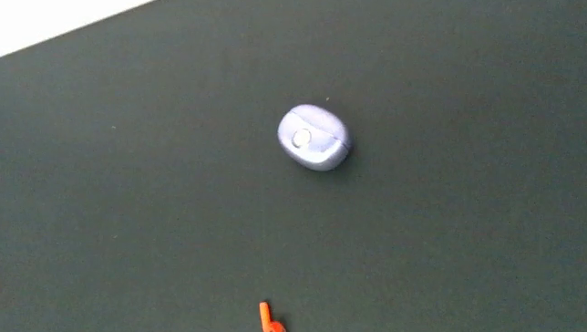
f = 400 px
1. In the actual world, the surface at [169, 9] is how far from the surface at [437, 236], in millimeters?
420
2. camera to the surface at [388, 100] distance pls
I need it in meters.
0.327
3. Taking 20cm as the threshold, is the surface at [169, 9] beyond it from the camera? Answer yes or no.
Yes
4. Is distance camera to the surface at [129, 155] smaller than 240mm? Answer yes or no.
No
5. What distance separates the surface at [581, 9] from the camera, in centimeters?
29.8
